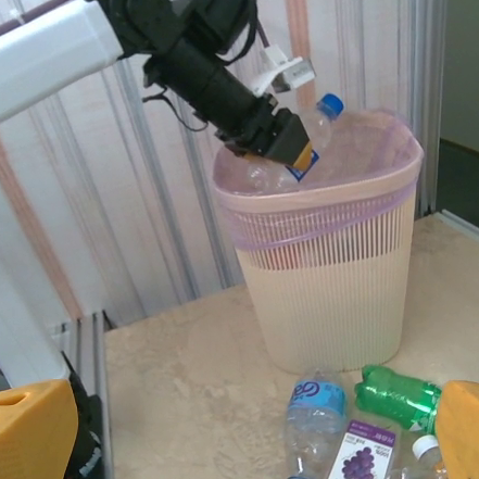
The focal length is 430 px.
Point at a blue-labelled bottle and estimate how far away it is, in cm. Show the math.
Location: (312, 417)
Opposite edges: (285, 440), (338, 446)
Apparent span = sqrt((338 - 285)**2 + (446 - 440)**2) = 53 px
Actual span ~ 6.1 cm
Distance from the camera = focal length * actual span / apparent span = 430 * 6.1 / 53 = 49.5 cm
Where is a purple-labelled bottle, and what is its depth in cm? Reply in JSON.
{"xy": [358, 466], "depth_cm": 45.1}
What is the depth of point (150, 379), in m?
0.664
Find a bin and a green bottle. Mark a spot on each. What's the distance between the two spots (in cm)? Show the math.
Bin: pixel (326, 292), depth ~ 50.1 cm
Green bottle: pixel (396, 392), depth ~ 50.6 cm
Difference across the image ~ 14.7 cm
Depth difference = 50.6 - 50.1 = 0.5 cm
Distance = sqrt(difference across the image**2 + depth difference**2) = sqrt(14.7**2 + 0.5**2) = 14.7 cm
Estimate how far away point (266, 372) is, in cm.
63.6
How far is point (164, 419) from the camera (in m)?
0.596
